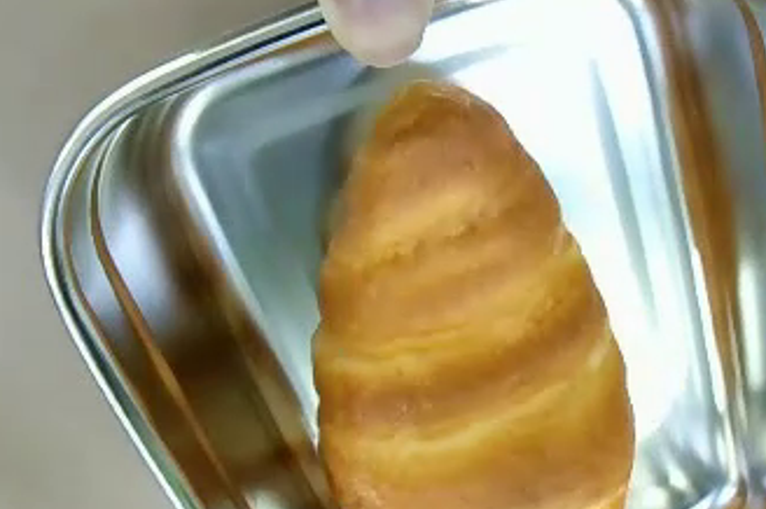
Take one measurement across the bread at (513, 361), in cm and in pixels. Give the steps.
Physical size ≈ 6.0 cm
Endpoints: (314, 361), (622, 361)
Size in the image = 622 − 314 = 308 px
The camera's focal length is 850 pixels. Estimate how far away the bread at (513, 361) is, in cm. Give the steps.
Depth = focal length × physical size / size in the image = 850 × 6.0 / 308 = 16.6 cm
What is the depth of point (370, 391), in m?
0.154
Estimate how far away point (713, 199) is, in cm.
18.6
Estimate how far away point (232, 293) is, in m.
0.180
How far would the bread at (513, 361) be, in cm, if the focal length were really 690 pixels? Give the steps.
Depth = focal length × physical size / size in the image = 690 × 6.0 / 308 = 13.4 cm
